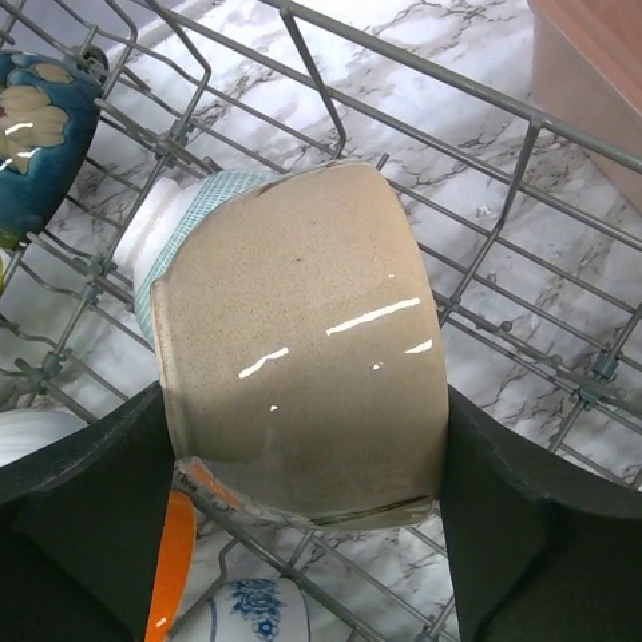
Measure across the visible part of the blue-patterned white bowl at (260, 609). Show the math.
Physical size ≈ 5.4 cm
Edges: (199, 609), (305, 609)
Size in pixels = 305 - 199 = 106 px
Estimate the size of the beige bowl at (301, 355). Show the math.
Physical size ≈ 9.3 cm
Edges: (278, 179), (322, 525)
Size in pixels = √((322 - 278)² + (525 - 179)²) = 349 px
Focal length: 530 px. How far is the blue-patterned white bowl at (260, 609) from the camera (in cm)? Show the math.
Distance = focal length × physical size / size in pixels = 530 × 5.4 / 106 = 27.0 cm
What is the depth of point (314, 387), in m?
0.121
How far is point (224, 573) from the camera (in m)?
0.292
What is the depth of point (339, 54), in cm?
37.7
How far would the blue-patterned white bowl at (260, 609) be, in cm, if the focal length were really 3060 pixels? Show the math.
Distance = focal length × physical size / size in pixels = 3060 × 5.4 / 106 = 155.9 cm
